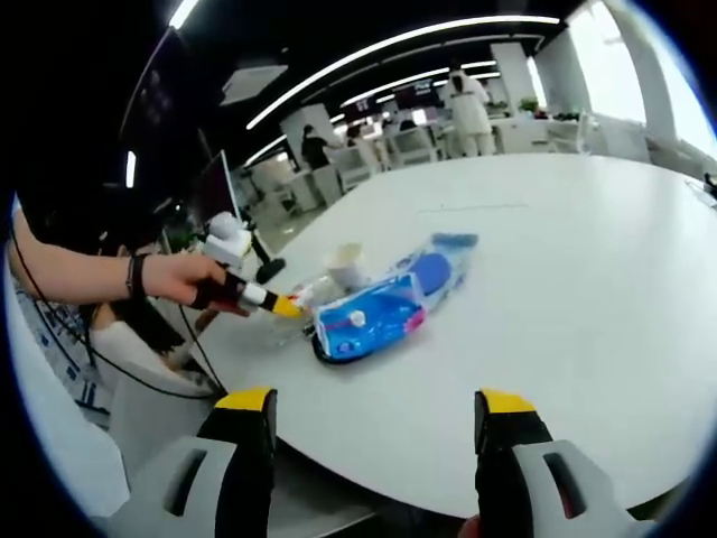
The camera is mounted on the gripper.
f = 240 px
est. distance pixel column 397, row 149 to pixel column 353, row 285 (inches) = 109
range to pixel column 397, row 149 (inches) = 102
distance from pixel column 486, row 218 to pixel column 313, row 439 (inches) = 20
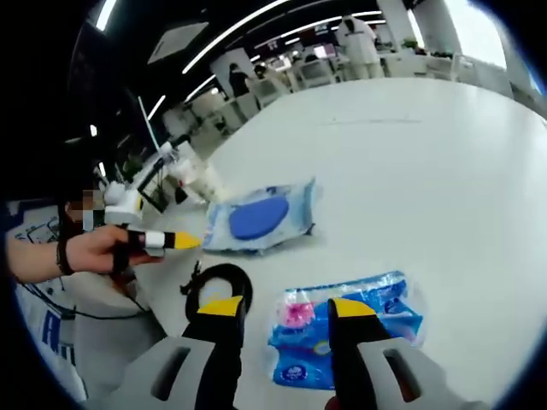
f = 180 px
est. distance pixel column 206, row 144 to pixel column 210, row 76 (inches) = 73
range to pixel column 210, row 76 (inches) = 130
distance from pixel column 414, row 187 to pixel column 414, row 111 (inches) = 12
